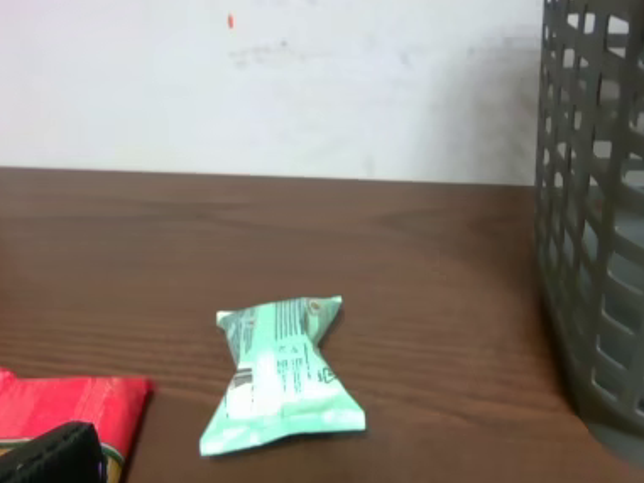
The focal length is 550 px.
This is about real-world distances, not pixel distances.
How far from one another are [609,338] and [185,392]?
253mm

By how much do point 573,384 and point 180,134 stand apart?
51.6 centimetres

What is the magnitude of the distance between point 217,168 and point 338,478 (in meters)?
0.462

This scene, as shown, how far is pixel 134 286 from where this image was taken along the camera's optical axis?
1.534 feet

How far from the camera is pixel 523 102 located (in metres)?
0.568

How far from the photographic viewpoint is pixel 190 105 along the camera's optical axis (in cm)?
64.1

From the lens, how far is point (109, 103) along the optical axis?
0.659m

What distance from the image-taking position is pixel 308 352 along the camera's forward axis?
12.35 inches

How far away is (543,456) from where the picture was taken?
291 millimetres

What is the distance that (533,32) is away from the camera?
533 mm

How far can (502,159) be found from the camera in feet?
1.982

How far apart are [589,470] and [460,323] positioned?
0.141 m

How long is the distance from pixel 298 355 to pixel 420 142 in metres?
0.369

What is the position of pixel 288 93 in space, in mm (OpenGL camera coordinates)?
(-36, 162, -612)

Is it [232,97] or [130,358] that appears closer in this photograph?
[130,358]

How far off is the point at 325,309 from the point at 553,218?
16.3cm

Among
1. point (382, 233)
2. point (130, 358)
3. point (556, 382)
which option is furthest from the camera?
point (382, 233)

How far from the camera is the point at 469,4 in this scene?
0.533 m

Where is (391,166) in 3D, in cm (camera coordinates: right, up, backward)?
(8.0, 8.6, -63.2)

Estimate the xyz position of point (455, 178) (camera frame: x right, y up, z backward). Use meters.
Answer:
(0.154, 0.073, -0.625)

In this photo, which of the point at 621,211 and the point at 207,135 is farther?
the point at 207,135

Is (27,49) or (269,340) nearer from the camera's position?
(269,340)

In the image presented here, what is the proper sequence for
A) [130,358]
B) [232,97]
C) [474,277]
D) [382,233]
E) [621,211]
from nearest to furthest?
[621,211] < [130,358] < [474,277] < [382,233] < [232,97]
